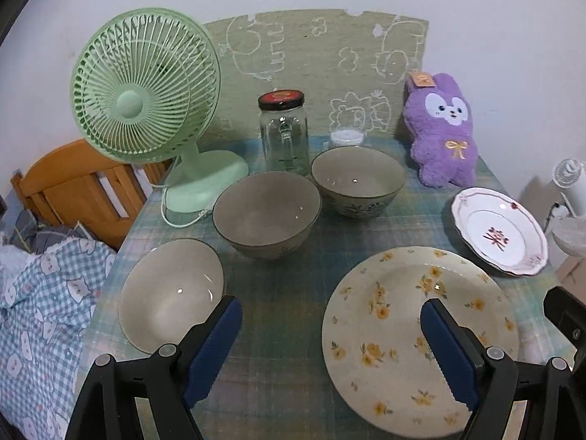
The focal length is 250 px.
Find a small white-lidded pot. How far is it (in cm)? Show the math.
Position in the image: (347, 137)
Edge pixels: (330, 137), (364, 135)
Span in the image = √((364 - 330)² + (137 - 135)²) = 34 px
Real span ≈ 5.5 cm
Distance from the camera = focal length × real span / span in the image = 250 × 5.5 / 34 = 40.4 cm
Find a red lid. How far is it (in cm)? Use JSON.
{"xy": [282, 100], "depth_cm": 33.0}
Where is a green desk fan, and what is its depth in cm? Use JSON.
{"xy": [144, 85], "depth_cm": 18.6}
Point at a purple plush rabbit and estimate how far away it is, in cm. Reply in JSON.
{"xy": [444, 131], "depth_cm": 37.8}
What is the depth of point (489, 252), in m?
0.313
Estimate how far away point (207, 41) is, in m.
0.199
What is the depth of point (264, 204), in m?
0.321
